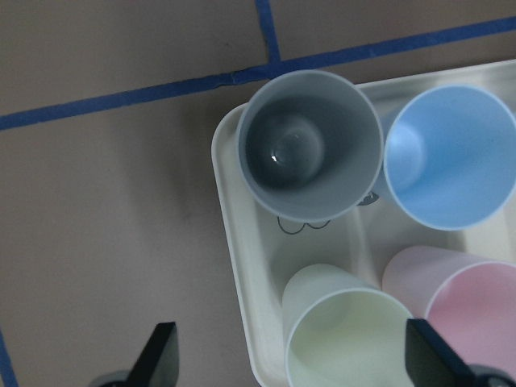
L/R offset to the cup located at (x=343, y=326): 4.4 cm to the right
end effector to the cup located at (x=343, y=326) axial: 9.2 cm
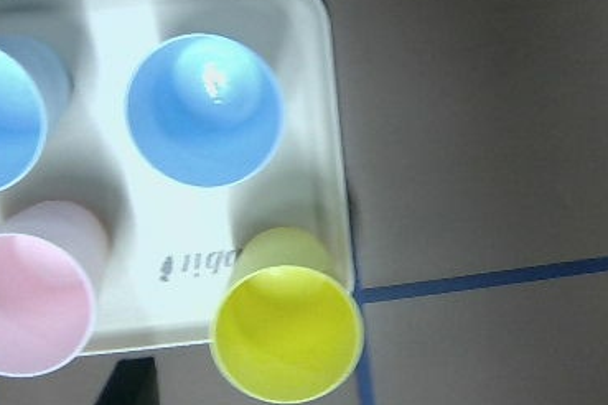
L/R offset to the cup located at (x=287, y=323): 3.7 cm to the left
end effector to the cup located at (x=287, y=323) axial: 26.4 cm
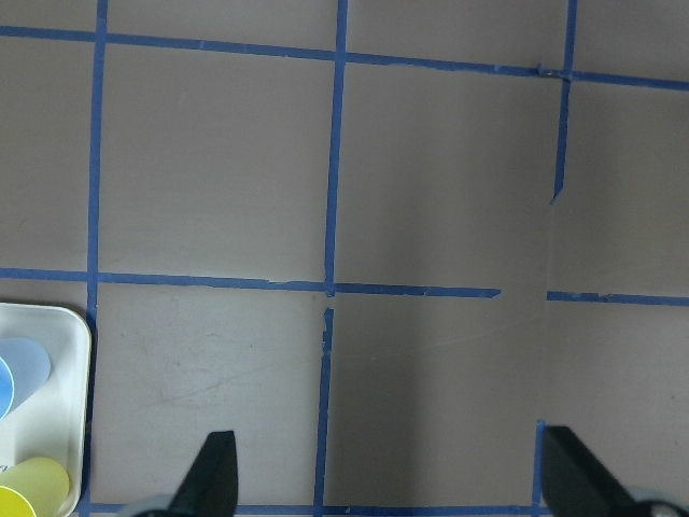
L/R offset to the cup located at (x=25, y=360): 31.1 cm to the left
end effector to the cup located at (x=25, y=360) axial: 28.8 cm
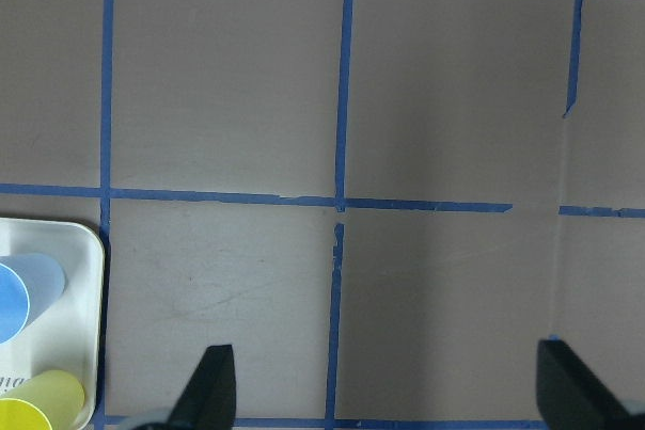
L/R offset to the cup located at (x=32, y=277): 29.6 cm to the left
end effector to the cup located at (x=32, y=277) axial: 27.7 cm
